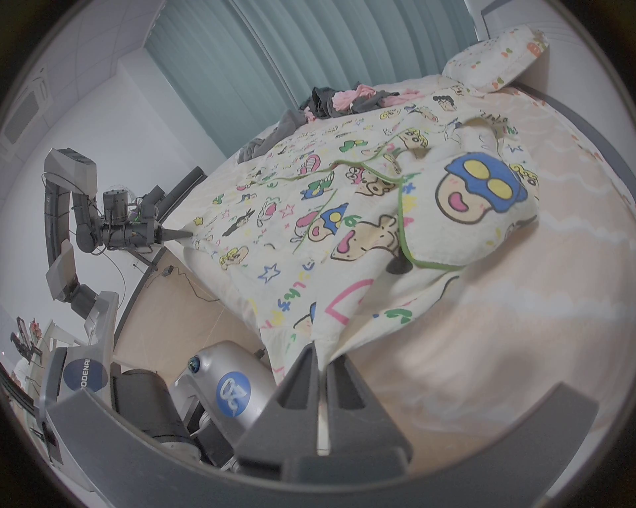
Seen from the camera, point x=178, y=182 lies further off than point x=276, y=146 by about 1480 mm.
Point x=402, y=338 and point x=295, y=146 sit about 474 mm from each other.
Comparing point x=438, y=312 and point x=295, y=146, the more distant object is point x=295, y=146.
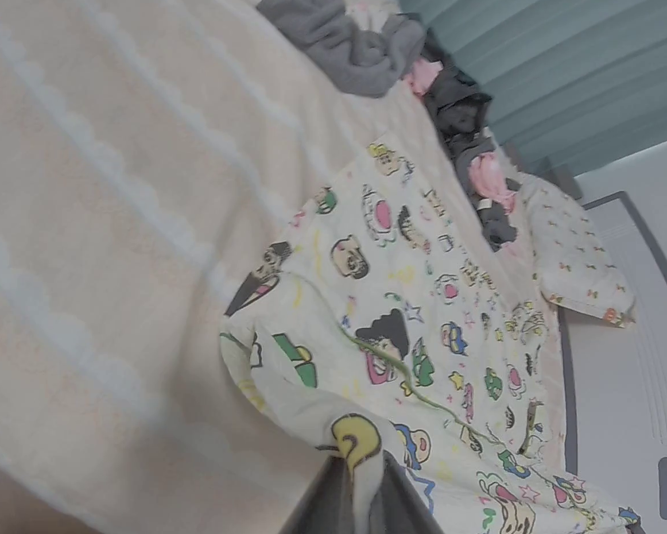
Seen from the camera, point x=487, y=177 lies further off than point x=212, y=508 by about 380 mm.
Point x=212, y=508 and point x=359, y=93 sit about 438 mm from each other.
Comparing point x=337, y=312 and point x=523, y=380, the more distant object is point x=523, y=380.
